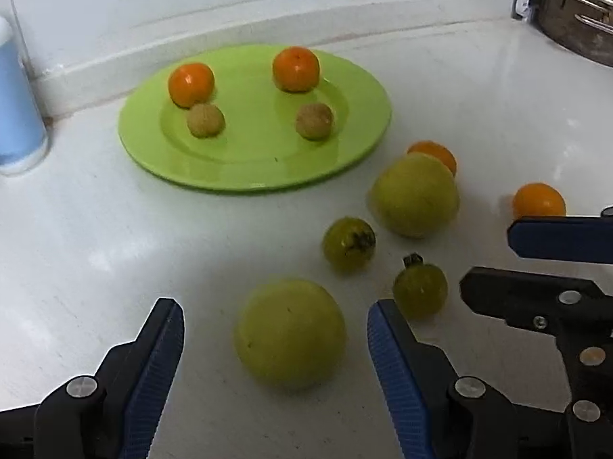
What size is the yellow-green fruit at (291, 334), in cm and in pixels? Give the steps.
Actual span ≈ 4.8 cm
Endpoints: (236, 353), (344, 318)
Span in pixels = √((344 - 236)² + (353 - 318)²) = 114 px
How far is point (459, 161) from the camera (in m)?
0.30
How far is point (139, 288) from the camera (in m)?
0.23
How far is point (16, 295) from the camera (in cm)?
22.0
